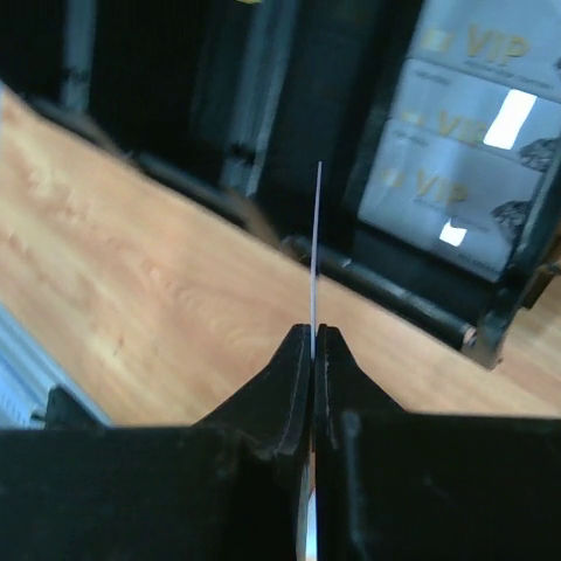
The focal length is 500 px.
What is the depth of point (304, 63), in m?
0.196
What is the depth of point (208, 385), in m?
0.372
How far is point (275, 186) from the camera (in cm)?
21.6
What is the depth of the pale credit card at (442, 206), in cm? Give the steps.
Real span ≈ 5.3 cm
Opposite edges: (426, 251), (465, 144)
Span in the image = sqrt((465 - 426)^2 + (251 - 144)^2) = 114 px
Depth = focal length * real span / span in the image = 500 * 5.3 / 114 = 23.2 cm
